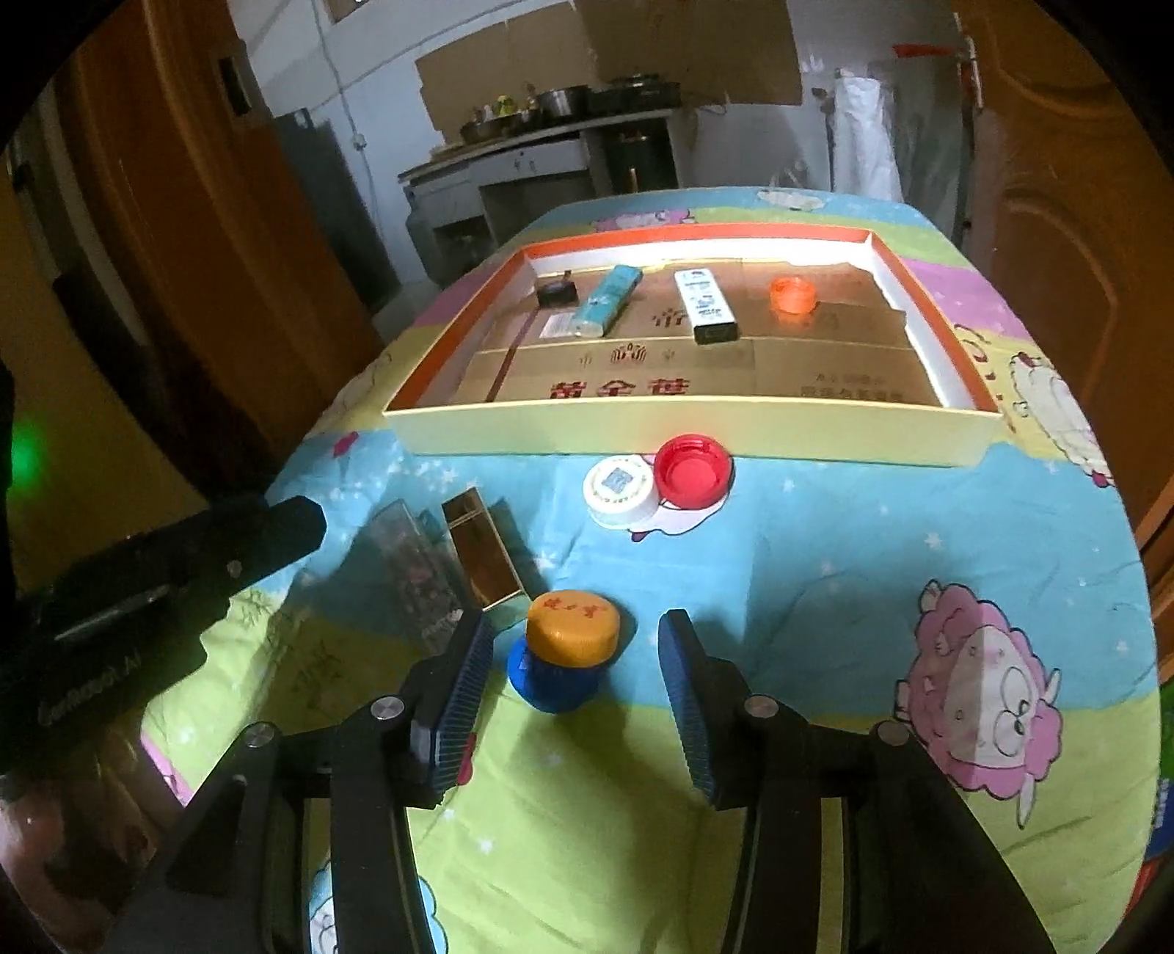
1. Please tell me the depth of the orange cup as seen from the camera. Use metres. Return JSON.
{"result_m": 0.233}
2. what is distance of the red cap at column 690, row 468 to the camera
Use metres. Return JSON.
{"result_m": 0.182}
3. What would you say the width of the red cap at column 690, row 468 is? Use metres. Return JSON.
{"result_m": 0.031}
